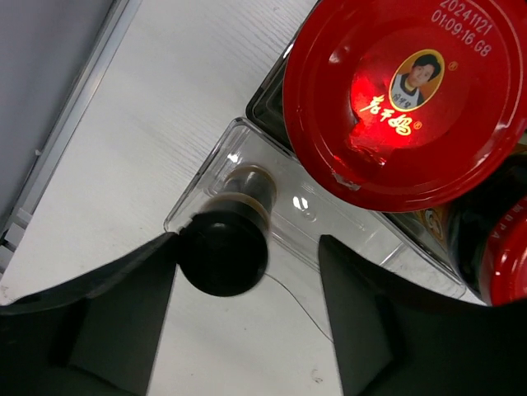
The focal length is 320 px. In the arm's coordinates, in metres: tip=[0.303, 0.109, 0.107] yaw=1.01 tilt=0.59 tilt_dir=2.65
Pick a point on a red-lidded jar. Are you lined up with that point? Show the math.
Red-lidded jar: pixel (408, 91)
Going straight down, the gripper lands at: (248, 239)
Error right in the image ≈ 0.046 m
Error up in the image ≈ 0.064 m
Image right, in the arm's axes = (cos(yaw), sin(yaw)) = (cos(1.01), sin(1.01)) = (0.532, 0.847)
Image up, in the arm's axes = (-sin(yaw), cos(yaw)) = (-0.847, 0.532)
Move = error right × image right + error up × image up = 0.046 × (0.532, 0.847) + 0.064 × (-0.847, 0.532) = (-0.030, 0.073) m
New position = tip + move = (0.303, 0.109) + (-0.030, 0.073) = (0.273, 0.182) m
Distance to move = √((-0.030)² + 0.073²) = 0.079 m
Lined up (within 0.02 m)? 0.079 ≥ 0.02, so no
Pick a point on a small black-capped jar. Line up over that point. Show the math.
Small black-capped jar: pixel (224, 254)
Going straight down, the gripper lands at: (248, 239)
Error right in the image ≈ -0.009 m
Error up in the image ≈ 0.001 m
Image right, in the arm's axes = (cos(yaw), sin(yaw)) = (cos(1.01), sin(1.01)) = (0.532, 0.847)
Image up, in the arm's axes = (-sin(yaw), cos(yaw)) = (-0.847, 0.532)
Move = error right × image right + error up × image up = -0.009 × (0.532, 0.847) + 0.001 × (-0.847, 0.532) = (-0.006, -0.007) m
New position = tip + move = (0.303, 0.109) + (-0.006, -0.007) = (0.297, 0.102) m
Distance to move = √((-0.006)² + (-0.007)²) = 0.009 m
Lined up already (within 0.02 m)? 0.009 < 0.02, so yes
